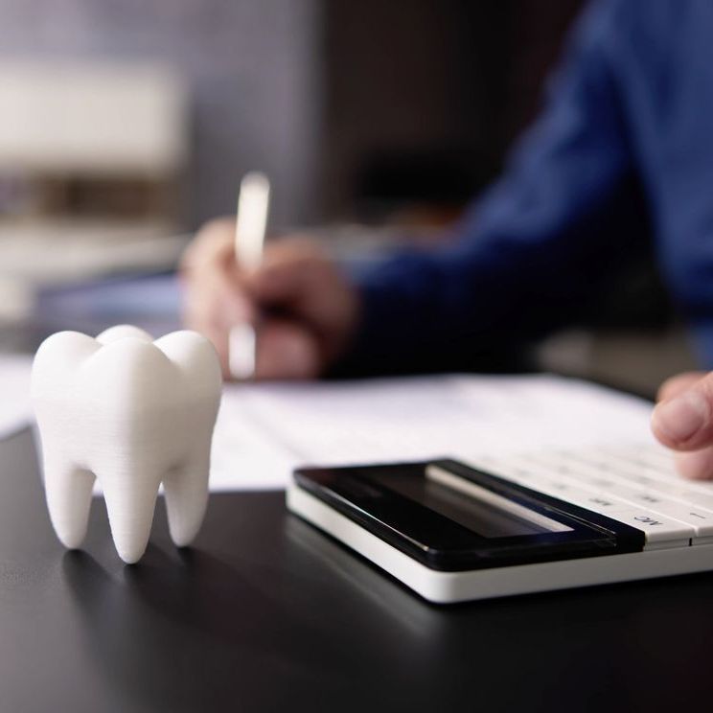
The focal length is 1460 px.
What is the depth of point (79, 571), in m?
0.36
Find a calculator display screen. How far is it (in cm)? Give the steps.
Position in the image: (461, 506)
Endpoints: (369, 473), (561, 529)
Size in pixels = √((561 − 369)² + (529 − 473)²) = 200 px
Real size ≈ 5.2 cm
Distance = focal length × real size / size in pixels = 1460 × 5.2 / 200 = 38.0 cm
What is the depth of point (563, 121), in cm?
96.6
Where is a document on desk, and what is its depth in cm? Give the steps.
Position in the image: (410, 421)
Endpoints: (215, 436), (648, 405)
Size in pixels = √((648 − 215)² + (436 − 405)²) = 434 px
Real size ≈ 16.9 cm
Distance = focal length × real size / size in pixels = 1460 × 16.9 / 434 = 56.9 cm
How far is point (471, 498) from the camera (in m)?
0.39
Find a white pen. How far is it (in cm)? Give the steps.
Position in the image: (249, 262)
Endpoints: (240, 379), (255, 172)
Size in pixels = √((255 − 240)² + (379 − 172)²) = 208 px
Real size ≈ 10.8 cm
Distance = focal length × real size / size in pixels = 1460 × 10.8 / 208 = 75.8 cm
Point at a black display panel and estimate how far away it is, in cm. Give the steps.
Position in the image: (464, 517)
Endpoints: (294, 479), (642, 548)
Size in pixels = √((642 − 294)² + (548 − 479)²) = 355 px
Real size ≈ 8.9 cm
Distance = focal length × real size / size in pixels = 1460 × 8.9 / 355 = 36.6 cm
